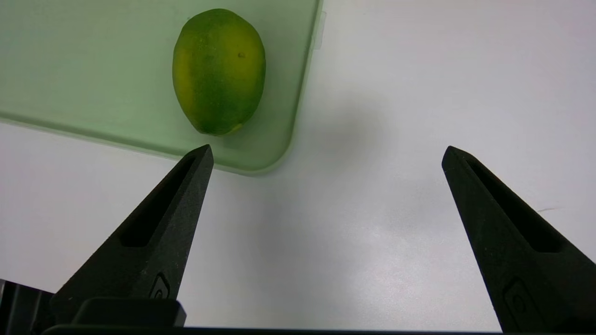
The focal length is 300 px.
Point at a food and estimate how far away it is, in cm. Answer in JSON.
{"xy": [219, 70], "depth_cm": 18.4}
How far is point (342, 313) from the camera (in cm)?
24.4
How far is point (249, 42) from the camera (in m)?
0.193
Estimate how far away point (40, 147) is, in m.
0.265
